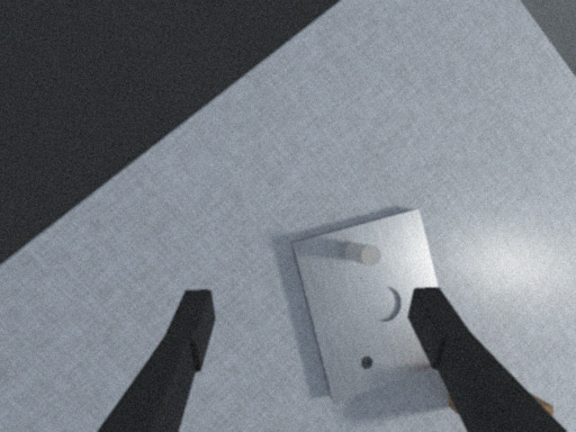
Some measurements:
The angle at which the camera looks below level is 80°.
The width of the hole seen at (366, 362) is 1.2 centimeters.
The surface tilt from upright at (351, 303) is 90°.
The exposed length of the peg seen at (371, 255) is 3.7 centimeters.
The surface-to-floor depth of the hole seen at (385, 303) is 0.4 centimeters.
